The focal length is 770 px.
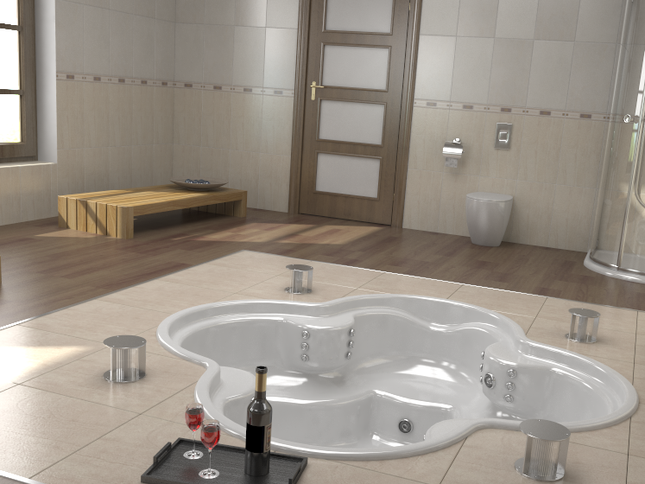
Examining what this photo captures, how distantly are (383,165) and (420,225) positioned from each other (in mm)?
593

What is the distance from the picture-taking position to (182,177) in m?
6.51

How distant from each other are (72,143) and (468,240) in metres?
3.17

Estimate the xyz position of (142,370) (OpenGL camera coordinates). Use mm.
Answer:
(-659, -470, -2822)

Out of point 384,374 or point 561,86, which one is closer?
point 384,374

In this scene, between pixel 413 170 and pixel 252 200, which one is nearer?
pixel 413 170

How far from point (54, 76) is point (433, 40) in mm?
2888

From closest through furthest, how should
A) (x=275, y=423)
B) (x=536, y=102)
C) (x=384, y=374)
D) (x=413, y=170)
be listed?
(x=275, y=423), (x=384, y=374), (x=536, y=102), (x=413, y=170)

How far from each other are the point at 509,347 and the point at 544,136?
281 cm

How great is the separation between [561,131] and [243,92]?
2776 mm

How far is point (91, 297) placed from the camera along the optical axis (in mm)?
3803

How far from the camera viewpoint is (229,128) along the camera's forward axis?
6975 mm

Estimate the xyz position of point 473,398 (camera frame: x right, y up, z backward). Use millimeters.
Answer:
(761, -790, -3800)

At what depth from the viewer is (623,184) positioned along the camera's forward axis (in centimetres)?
500

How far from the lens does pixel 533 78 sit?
587 cm

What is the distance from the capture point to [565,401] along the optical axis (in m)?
3.28

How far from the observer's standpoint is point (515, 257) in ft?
18.0

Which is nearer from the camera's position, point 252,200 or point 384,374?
point 384,374

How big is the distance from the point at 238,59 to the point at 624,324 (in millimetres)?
4243

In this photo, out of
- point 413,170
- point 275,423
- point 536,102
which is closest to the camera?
point 275,423

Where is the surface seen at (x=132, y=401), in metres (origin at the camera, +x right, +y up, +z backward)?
(-0.64, -0.54, -2.60)

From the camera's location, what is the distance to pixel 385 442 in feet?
12.5

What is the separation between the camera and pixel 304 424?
3691 mm
